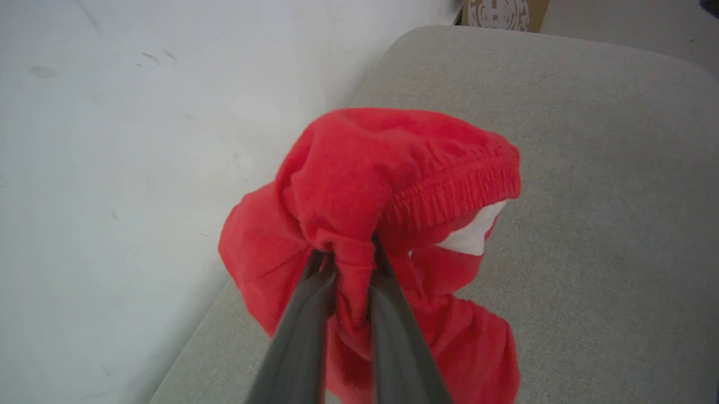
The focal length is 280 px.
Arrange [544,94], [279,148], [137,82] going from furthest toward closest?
[279,148], [544,94], [137,82]

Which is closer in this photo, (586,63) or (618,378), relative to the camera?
(618,378)

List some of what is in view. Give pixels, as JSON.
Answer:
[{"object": "garment", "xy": [393, 185]}, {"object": "cardboard box", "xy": [500, 12]}]

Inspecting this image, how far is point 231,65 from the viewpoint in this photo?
0.35 metres

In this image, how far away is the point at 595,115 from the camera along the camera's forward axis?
1.201 feet

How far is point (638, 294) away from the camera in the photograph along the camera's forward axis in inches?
10.33

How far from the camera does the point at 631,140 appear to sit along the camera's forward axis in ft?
1.11

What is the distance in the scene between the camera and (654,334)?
0.807 ft

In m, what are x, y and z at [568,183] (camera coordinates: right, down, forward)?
(0.258, -0.016, 0.326)

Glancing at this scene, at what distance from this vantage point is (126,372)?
393mm

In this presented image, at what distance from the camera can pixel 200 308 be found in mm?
470

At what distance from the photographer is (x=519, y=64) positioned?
0.45 metres

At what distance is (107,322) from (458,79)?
0.63 m

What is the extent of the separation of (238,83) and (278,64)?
3.11 inches

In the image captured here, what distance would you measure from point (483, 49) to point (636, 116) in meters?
0.26

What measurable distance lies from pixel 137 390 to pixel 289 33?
617mm

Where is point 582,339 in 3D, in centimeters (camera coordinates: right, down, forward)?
(21.5, 13.7, 25.1)

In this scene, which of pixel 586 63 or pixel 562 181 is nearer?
pixel 562 181
